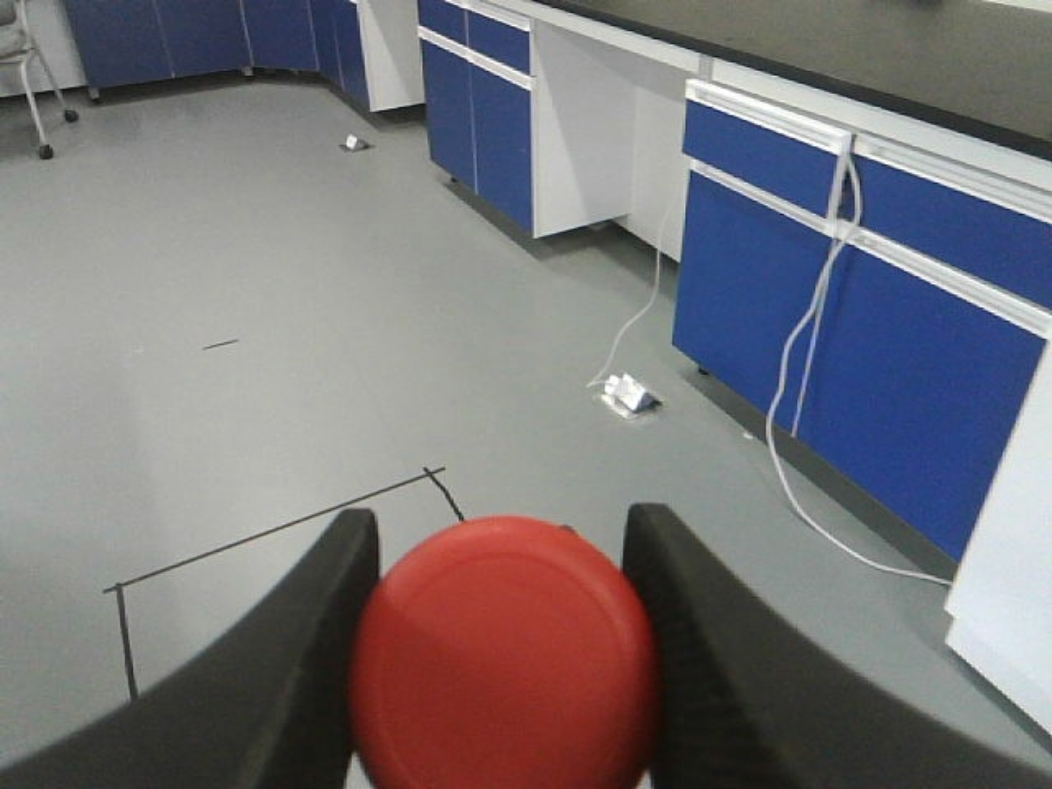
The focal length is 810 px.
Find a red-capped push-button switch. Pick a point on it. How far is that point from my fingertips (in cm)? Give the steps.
Where the fingertips would meet: at (509, 561), depth ~ 12.0 cm
Red-capped push-button switch: at (505, 653), depth ~ 9.7 cm
Ahead = object depth - fingertip depth = 9.7 - 12.0 = -2.3 cm
Right of the fingertips ~ -0.1 cm
Down from the fingertips ~ 0.5 cm
Distance = sqrt(ahead**2 + right**2 + down**2) = sqrt((-2.3)**2 + (-0.1)**2 + 0.5**2) = 2.4 cm
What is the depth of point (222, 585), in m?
1.407
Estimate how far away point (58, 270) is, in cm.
243.2
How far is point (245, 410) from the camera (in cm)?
182.5
